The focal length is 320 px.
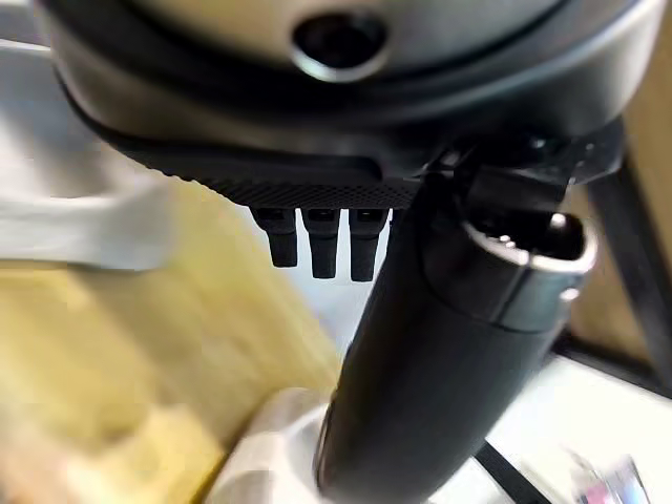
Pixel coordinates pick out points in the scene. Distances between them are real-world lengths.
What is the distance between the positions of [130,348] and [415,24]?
156 mm

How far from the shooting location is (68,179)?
0.134 metres

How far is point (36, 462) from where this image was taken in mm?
97

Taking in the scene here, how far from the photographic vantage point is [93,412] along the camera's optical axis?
0.115 m

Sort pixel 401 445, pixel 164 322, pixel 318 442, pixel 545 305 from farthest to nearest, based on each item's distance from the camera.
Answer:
pixel 164 322 > pixel 318 442 > pixel 401 445 > pixel 545 305

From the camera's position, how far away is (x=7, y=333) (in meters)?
0.101

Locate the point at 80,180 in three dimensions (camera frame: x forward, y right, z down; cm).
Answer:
(13.6, -11.6, -3.6)

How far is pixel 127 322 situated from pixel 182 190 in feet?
0.289

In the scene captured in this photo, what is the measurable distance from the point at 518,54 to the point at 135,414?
16.4 centimetres

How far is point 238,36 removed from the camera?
0.043 meters

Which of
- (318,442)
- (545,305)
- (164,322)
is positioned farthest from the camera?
(164,322)

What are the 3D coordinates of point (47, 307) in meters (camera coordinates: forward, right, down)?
(0.115, -0.110, 0.015)

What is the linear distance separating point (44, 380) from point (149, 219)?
0.080 m

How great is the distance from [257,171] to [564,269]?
0.187 ft

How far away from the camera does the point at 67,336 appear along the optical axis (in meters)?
0.117

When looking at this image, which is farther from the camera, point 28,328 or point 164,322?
point 164,322

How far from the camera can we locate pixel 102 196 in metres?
0.134

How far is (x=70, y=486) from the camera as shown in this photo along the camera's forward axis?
0.101 m

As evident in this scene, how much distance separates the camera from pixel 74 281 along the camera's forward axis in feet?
0.416

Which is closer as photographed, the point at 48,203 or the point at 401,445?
the point at 401,445

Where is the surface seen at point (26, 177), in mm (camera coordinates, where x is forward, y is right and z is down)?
(120, -124, -33)

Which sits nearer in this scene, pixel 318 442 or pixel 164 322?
pixel 318 442

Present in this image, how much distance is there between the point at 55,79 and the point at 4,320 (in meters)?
0.103
